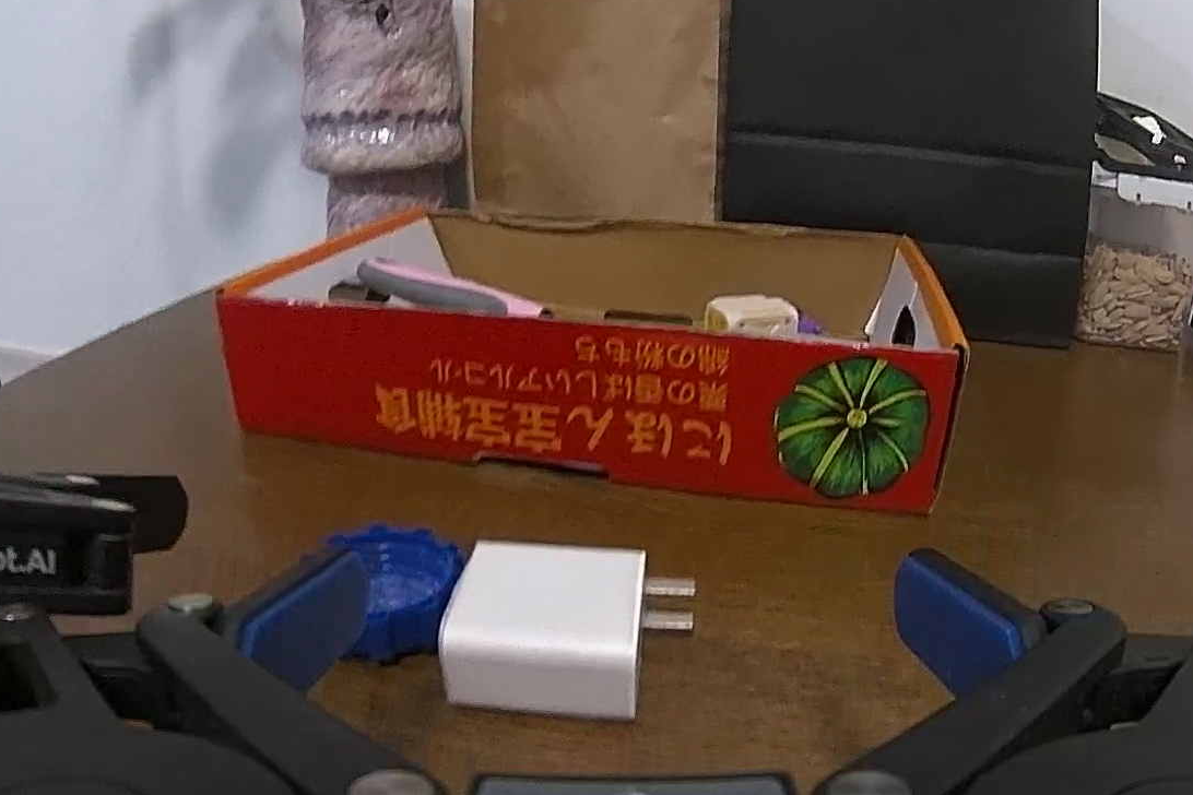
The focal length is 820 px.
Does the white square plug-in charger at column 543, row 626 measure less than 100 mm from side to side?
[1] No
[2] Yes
[2]

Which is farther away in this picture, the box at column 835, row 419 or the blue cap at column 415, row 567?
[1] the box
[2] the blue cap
[1]

